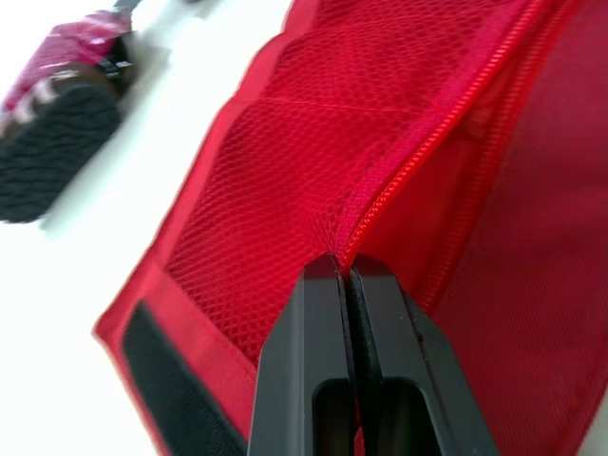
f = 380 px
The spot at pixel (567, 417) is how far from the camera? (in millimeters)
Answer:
91mm
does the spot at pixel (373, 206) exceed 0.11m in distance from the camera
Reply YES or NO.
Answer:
NO
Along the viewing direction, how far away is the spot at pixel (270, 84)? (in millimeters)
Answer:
152mm
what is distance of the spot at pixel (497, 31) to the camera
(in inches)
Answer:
3.9in
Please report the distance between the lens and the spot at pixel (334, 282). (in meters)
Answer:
0.074m
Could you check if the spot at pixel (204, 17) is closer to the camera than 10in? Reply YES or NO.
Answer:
NO
